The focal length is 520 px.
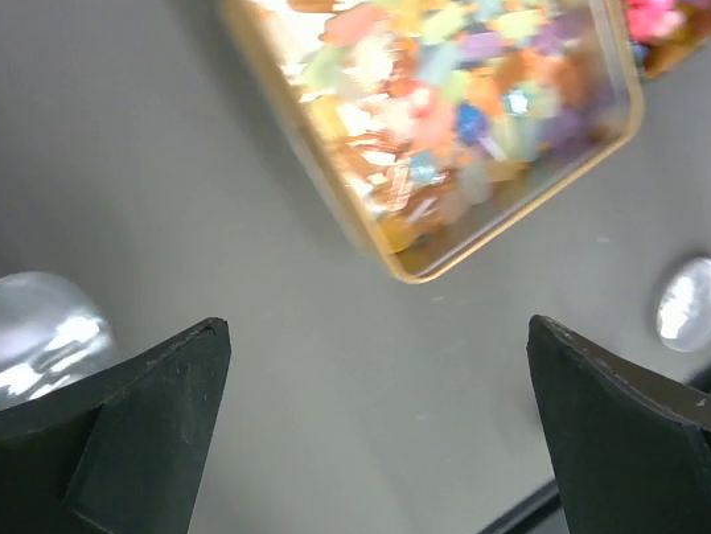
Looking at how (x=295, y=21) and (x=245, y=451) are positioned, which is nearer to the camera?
(x=295, y=21)

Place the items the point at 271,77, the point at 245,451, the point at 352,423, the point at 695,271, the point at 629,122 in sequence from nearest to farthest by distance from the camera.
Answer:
the point at 271,77 → the point at 629,122 → the point at 245,451 → the point at 352,423 → the point at 695,271

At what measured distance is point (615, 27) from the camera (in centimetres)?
28.3

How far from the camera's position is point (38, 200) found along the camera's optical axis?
25.6 centimetres

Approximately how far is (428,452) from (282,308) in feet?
0.566

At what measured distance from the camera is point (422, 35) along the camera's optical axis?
0.955 ft

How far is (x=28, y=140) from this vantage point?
247 mm

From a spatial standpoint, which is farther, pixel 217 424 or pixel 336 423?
pixel 336 423

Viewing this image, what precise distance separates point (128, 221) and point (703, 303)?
1.582ft

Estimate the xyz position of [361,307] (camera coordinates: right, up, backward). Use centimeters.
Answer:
(0.4, -2.6, -33.7)

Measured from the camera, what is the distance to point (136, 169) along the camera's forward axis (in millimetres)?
268

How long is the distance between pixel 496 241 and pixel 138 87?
0.242 meters

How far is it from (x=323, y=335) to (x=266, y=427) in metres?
0.071

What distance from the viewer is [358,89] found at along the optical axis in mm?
287

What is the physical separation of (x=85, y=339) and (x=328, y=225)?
143 millimetres

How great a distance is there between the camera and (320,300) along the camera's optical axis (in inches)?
12.80

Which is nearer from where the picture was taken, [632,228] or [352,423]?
[352,423]

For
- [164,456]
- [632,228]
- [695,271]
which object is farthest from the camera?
[695,271]

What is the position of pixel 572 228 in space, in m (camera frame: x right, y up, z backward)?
(0.164, 0.029, -0.382)

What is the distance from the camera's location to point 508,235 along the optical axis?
1.190 feet

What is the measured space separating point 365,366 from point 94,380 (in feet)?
0.862

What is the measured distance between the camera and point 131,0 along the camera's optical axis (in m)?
0.245

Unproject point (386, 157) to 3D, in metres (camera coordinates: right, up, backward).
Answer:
(0.018, 0.064, -0.302)
